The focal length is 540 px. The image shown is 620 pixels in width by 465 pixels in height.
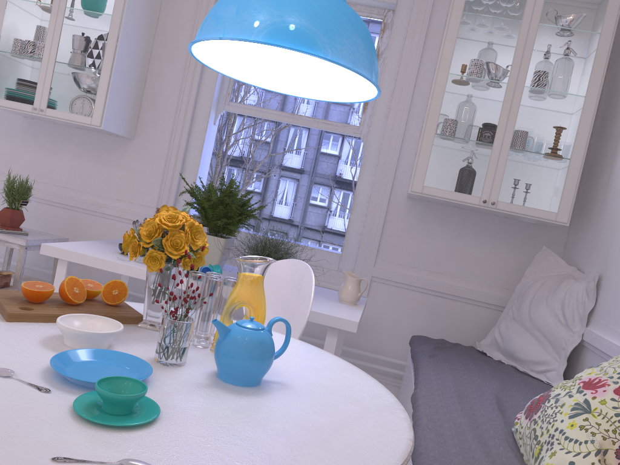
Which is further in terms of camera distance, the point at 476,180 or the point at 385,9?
the point at 385,9

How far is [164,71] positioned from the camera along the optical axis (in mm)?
3466

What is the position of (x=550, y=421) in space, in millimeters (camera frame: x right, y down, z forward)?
(613, 481, 1369)

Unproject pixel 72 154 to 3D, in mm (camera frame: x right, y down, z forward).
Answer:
(-1578, -518, 3574)

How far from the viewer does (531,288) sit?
285 cm

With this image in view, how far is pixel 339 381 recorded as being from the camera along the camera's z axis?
138 cm

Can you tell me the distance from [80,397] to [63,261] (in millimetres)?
1767

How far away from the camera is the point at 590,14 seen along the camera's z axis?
269 cm

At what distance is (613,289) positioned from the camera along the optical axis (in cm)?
233

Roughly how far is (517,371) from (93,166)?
2845 mm

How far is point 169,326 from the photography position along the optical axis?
1.22 meters

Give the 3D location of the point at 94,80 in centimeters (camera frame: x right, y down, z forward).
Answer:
(-125, -88, 312)

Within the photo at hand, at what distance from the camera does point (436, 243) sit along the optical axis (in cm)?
321

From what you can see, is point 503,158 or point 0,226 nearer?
point 503,158

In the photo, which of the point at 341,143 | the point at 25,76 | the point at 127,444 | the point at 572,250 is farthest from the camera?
the point at 341,143

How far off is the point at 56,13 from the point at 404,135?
218cm

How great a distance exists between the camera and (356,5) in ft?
11.2

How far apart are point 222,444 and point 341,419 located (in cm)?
31

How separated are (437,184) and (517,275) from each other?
2.67 ft

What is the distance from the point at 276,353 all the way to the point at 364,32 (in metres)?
0.86

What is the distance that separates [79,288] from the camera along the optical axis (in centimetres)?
148

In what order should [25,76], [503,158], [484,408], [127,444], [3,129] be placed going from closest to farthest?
[127,444], [484,408], [503,158], [25,76], [3,129]

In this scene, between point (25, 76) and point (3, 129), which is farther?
point (3, 129)
